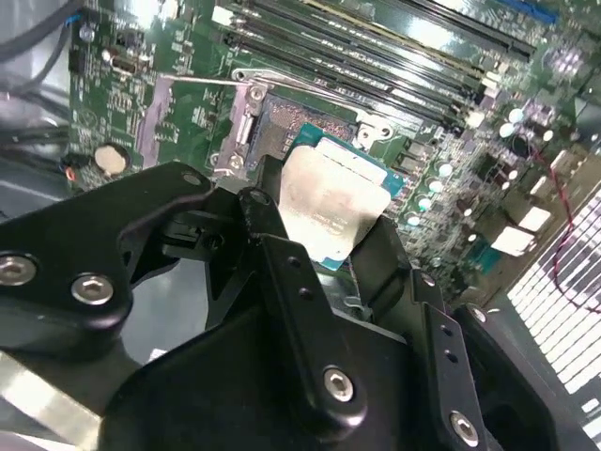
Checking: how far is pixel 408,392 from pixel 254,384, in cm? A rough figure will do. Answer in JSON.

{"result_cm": 4}

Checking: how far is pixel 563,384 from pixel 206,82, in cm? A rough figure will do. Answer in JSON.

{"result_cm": 26}

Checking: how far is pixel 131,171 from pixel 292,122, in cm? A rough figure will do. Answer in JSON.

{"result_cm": 12}

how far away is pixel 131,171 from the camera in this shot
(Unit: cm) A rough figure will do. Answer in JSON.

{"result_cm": 25}

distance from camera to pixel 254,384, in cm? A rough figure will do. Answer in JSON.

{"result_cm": 7}

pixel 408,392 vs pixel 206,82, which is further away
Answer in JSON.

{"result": "pixel 206,82"}

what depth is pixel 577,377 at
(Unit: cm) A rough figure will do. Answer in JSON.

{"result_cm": 19}

